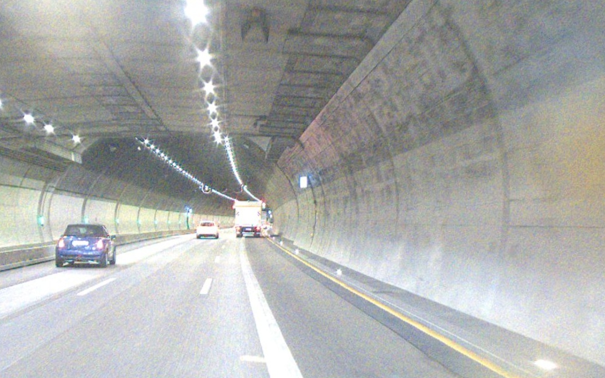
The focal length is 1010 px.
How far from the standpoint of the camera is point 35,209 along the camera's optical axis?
2315 inches

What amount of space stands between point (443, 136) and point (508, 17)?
6.16m

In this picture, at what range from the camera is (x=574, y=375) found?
996cm

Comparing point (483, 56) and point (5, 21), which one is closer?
point (483, 56)

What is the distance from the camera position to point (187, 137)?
48295 millimetres

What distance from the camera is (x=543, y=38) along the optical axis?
1245 centimetres

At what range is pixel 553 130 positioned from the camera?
13.1m

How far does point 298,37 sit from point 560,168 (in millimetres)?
8410

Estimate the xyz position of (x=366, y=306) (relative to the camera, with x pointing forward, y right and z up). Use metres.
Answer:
(19.18, 1.21, -2.13)

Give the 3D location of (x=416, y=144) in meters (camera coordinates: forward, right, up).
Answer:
(21.87, 2.45, 0.90)

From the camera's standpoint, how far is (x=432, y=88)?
61.2ft

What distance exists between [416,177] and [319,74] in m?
3.96

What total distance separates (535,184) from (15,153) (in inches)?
1508

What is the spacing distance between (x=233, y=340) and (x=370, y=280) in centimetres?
1302

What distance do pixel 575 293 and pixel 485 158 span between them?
4.82 metres

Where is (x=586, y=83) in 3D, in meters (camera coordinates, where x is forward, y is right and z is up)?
(11.65, 3.23, 1.14)

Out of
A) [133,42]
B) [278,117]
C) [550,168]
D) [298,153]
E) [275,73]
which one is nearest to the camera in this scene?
[550,168]

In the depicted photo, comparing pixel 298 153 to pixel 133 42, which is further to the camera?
pixel 298 153

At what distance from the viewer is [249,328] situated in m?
14.9

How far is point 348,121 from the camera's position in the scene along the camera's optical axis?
29.3m

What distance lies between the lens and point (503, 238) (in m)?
15.5

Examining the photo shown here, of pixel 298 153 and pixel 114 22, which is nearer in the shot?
pixel 114 22

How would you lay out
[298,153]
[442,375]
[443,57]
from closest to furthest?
[442,375] < [443,57] < [298,153]
